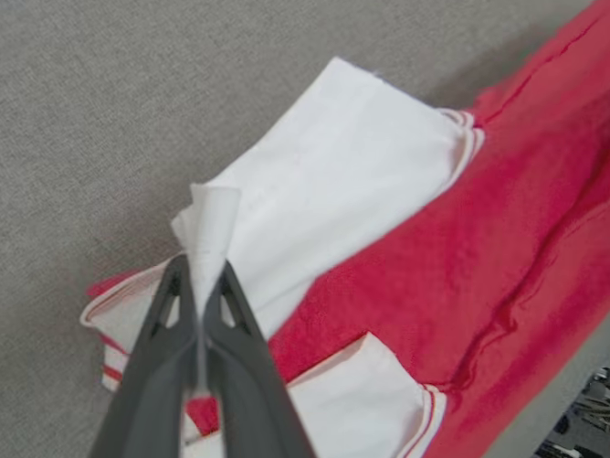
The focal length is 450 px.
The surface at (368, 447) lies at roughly twenty-three centimetres from the camera.
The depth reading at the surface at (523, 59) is thirty-seven centimetres.
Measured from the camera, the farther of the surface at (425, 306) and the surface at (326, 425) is the surface at (425, 306).
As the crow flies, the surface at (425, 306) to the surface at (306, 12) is nineteen centimetres.
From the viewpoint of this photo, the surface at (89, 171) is twenty centimetres away.
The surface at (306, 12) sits twenty-eight centimetres from the camera.
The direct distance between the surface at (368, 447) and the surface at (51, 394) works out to sixteen centimetres.
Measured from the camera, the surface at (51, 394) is eighteen centimetres away.
